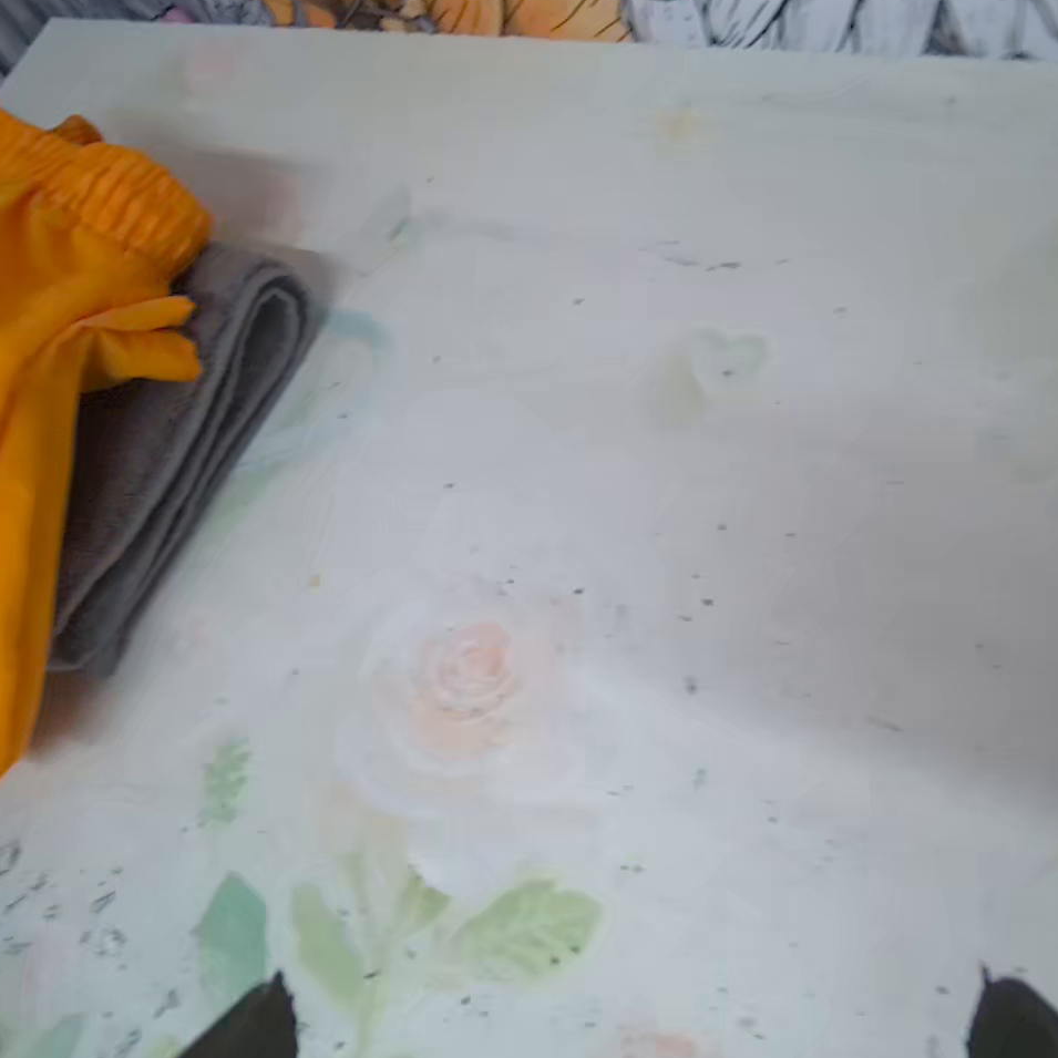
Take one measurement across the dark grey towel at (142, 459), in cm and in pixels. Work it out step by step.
Real size ≈ 16.8 cm
Opposite edges: (56, 602), (265, 257)
Apparent size = √((265 − 56)² + (602 − 257)²) = 403 px
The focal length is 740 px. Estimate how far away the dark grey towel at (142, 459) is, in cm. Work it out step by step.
Depth = focal length × real size ÷ apparent size = 740 × 16.8 ÷ 403 = 30.8 cm
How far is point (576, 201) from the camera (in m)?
0.363
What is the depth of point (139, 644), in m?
0.334
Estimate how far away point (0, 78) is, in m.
0.571
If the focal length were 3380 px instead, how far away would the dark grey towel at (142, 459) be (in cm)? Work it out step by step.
Depth = focal length × real size ÷ apparent size = 3380 × 16.8 ÷ 403 = 140.9 cm
